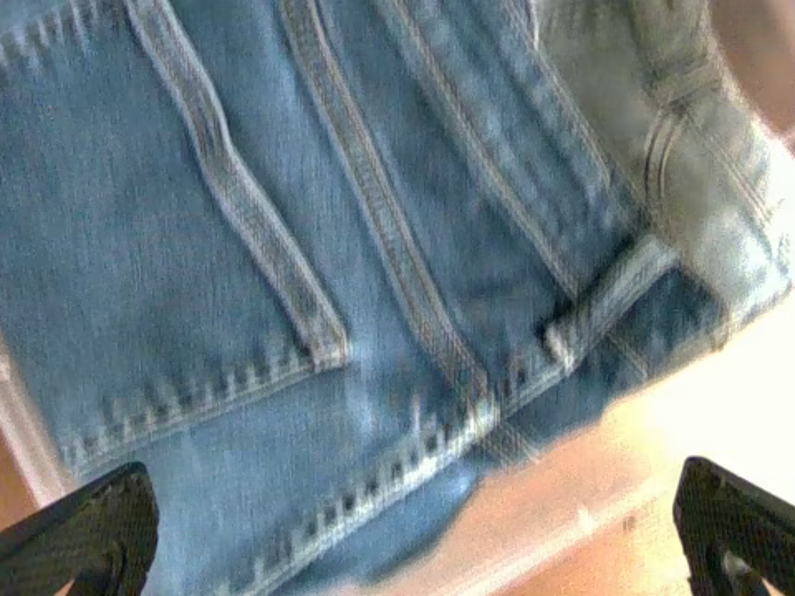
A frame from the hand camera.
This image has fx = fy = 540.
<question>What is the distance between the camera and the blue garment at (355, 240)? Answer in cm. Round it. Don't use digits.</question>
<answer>nineteen centimetres</answer>
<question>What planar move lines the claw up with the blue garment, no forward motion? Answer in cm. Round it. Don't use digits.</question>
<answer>left: two centimetres and up: one centimetre</answer>
